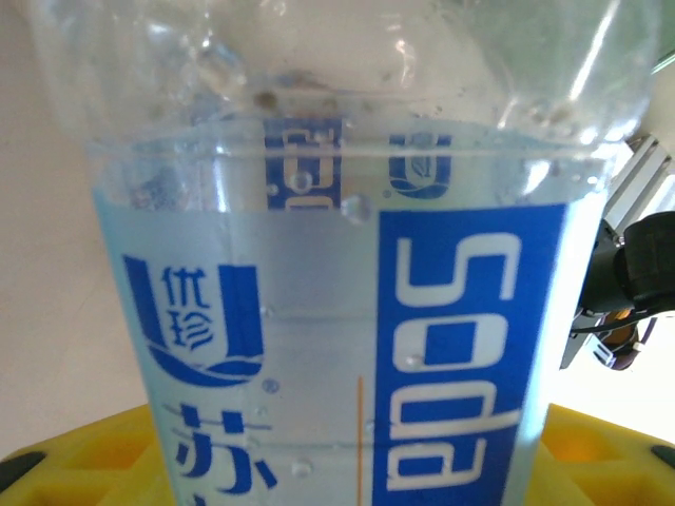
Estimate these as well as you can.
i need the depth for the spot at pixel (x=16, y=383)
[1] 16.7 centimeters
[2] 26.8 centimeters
[2] 26.8 centimeters
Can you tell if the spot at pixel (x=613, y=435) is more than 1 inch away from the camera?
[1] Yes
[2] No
[1] Yes
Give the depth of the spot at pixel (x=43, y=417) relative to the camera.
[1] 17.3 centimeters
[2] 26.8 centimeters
[2] 26.8 centimeters
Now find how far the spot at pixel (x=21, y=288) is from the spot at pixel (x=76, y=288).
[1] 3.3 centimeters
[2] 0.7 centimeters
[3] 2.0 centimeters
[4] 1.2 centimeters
[1] 3.3 centimeters
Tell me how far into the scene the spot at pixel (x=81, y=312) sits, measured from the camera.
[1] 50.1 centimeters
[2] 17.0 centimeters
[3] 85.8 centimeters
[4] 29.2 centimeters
[4] 29.2 centimeters
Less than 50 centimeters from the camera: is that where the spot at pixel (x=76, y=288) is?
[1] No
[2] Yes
[2] Yes
